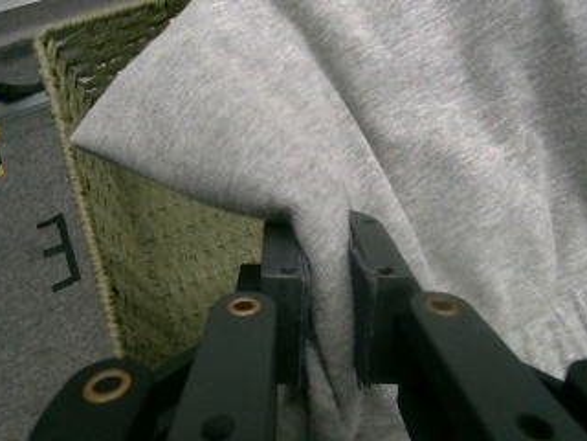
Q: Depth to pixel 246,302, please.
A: 2.9 in
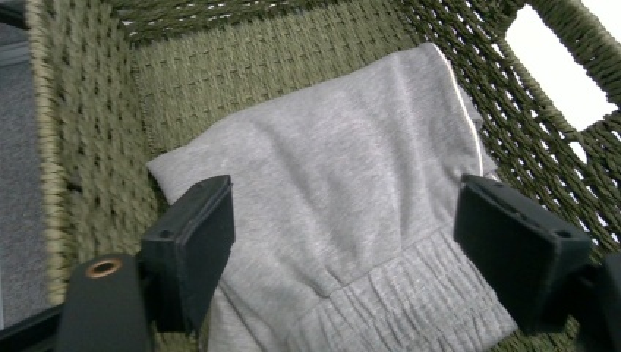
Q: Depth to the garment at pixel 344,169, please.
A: 8.5 in
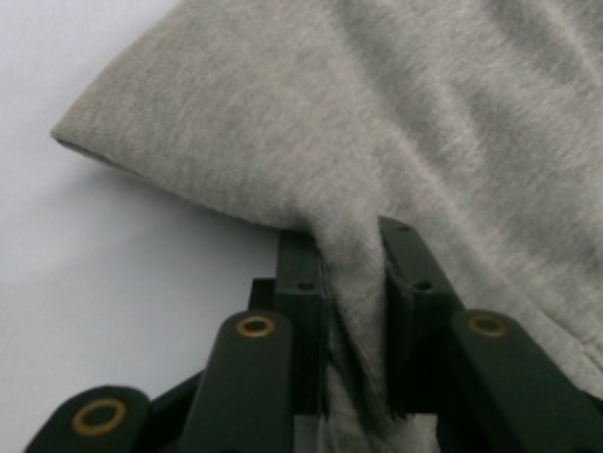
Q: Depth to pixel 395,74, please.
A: 4.5 in
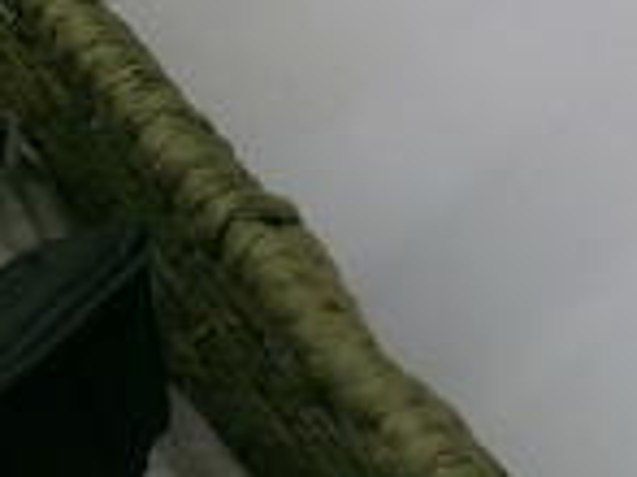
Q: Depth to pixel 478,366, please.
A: 8.1 in
